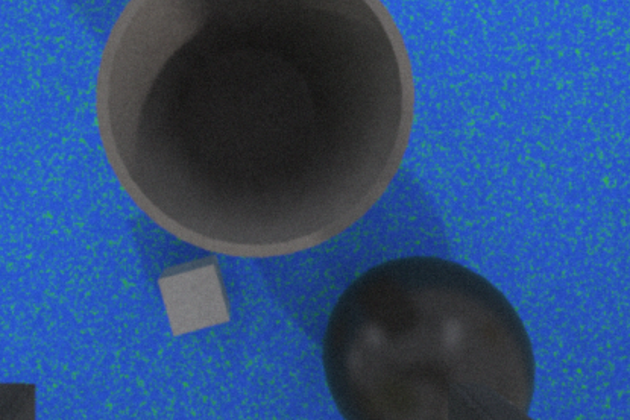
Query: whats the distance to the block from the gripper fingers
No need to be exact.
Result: 10 cm, roughly.
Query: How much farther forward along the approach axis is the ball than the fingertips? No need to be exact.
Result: Approx. 5 cm.
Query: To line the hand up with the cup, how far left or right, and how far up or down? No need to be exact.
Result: About 1 cm right and 7 cm up.
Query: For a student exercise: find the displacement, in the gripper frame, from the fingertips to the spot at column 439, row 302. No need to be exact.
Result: I'd say 6 cm right, 1 cm up and 5 cm forward.
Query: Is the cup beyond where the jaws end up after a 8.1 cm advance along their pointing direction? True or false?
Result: true
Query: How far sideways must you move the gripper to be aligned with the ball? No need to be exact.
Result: 5 cm right to line up with the ball.
